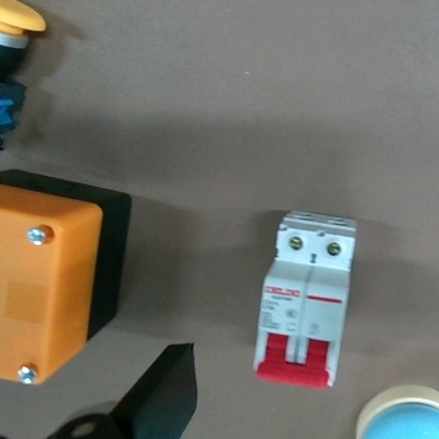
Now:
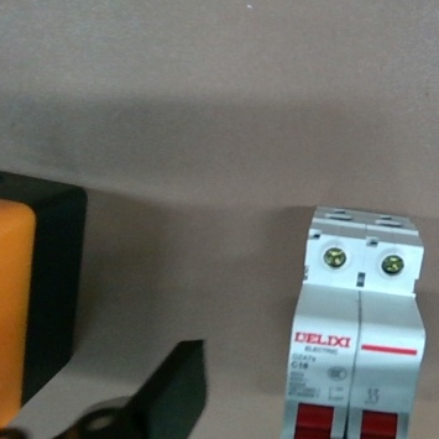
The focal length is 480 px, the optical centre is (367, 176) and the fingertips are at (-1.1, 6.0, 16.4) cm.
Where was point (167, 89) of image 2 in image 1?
[189, 126]
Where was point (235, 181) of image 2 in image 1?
[234, 191]
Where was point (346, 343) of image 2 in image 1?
[297, 294]
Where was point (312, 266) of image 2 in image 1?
[281, 248]
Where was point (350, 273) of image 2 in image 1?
[306, 254]
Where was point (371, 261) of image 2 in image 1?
[320, 246]
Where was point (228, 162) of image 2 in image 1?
[230, 177]
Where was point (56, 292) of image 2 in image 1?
[109, 266]
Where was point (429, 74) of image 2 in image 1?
[371, 120]
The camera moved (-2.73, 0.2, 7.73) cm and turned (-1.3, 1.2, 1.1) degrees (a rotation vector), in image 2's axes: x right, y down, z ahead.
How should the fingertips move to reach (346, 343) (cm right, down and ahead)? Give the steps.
In image 1: (297, 294)
Lens distortion: small
With the camera's turn undone = (297, 294) rotated by (1.3, -1.2, -1.1) degrees = (289, 284)
Shift in y = 284 - 343 = -59 px
Pixels from centre = 284 - 176 = 108 px
Depth = (focal length · move down - pixels from centre · move ahead) / shift = (480 · 0.2 - 108 · 7.73) / (-59) = (96 - 834.84) / (-59) = -738.84 / (-59) = 12.5 cm
Right of the camera = (x - centre x) · depth / focal length = (346 - 367) · 12.5 / 480 = -0.5 cm
Down from the camera = (y - centre y) · depth / focal length = (343 - 176) · 12.5 / 480 = 4.3 cm
Offset = (right, down, depth) - fingertips = (-0.5, 4.3, 12.5) - (-1.1, 6.0, 16.4) = (0.6, -1.7, -3.9) cm
Between the fingers? no
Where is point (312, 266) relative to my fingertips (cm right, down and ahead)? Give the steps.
In image 1: (281, 248)
Lens distortion: small
With the camera's turn undone = (281, 248) rotated by (1.3, -1.2, -1.1) degrees = (272, 239)
Shift in x = 272 - 312 = -40 px
Pixels from centre = 272 - 367 = -95 px
Depth = (focal length · move right - pixels from centre · move ahead) / shift = (480 · (-2.73) - (-95) · 7.73) / (-40) = (-1310.4 - (-734.35)) / (-40) = -576.05 / (-40) = 14.4 cm
Right of the camera = (x - centre x) · depth / focal length = (312 - 367) · 14.4 / 480 = -1.6 cm
Down from the camera = (y - centre y) · depth / focal length = (266 - 176) · 14.4 / 480 = 2.7 cm
Offset = (right, down, depth) - fingertips = (-1.6, 2.7, 14.4) - (-1.1, 6.0, 16.4) = (-0.5, -3.3, -2.0) cm
Between the fingers? no
